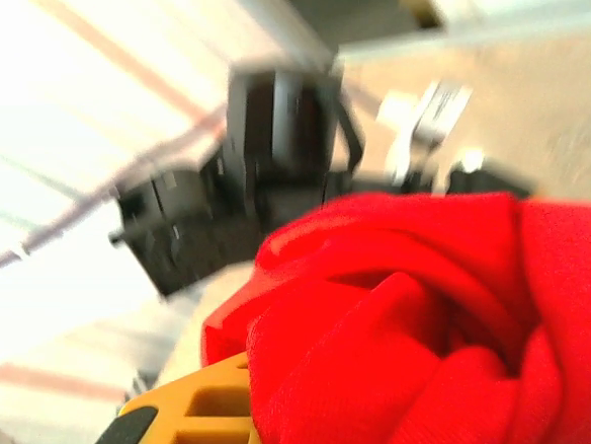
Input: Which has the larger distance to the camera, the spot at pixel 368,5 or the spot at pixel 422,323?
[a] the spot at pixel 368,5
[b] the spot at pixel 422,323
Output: a
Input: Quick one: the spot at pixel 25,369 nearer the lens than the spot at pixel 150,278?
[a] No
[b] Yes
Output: a
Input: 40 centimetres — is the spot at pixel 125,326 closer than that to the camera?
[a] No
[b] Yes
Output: a
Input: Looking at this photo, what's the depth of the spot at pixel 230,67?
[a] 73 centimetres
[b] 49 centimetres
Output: a
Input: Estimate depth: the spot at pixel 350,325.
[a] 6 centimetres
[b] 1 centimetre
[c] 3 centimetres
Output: a
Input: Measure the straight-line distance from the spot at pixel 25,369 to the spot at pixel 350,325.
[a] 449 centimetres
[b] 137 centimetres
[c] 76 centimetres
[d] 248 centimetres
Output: c
